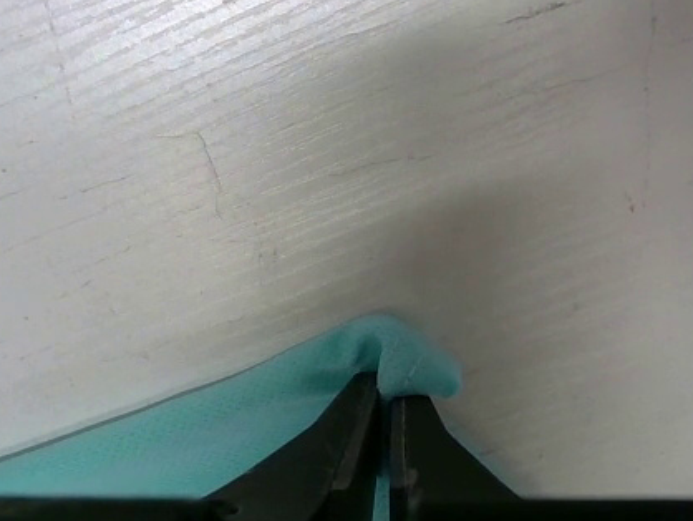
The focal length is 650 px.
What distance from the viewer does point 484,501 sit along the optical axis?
3.4cm

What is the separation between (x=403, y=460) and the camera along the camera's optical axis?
3.69 inches

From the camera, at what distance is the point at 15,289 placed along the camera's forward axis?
146 mm

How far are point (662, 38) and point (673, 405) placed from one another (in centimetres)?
8.2

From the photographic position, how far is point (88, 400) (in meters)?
0.153

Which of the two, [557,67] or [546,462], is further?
[546,462]

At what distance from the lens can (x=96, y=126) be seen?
0.441 feet

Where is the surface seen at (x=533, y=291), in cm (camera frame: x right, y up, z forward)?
(4.1, -0.7, 13.9)

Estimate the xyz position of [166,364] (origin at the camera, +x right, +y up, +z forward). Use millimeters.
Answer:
(-40, -24, 149)

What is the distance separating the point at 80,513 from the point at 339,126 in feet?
0.343

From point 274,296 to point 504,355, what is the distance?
0.053m

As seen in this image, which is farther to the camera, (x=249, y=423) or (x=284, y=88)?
(x=249, y=423)

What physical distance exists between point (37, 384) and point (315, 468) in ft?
0.292

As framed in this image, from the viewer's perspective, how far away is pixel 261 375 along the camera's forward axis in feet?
0.488

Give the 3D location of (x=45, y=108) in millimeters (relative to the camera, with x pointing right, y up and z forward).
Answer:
(-57, 29, 134)

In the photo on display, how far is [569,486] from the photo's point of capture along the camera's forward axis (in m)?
0.154

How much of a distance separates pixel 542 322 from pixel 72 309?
10.3cm

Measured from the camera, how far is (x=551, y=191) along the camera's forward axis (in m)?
0.133

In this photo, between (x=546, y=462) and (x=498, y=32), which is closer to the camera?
(x=498, y=32)

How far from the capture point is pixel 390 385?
0.482ft

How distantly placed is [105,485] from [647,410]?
134mm
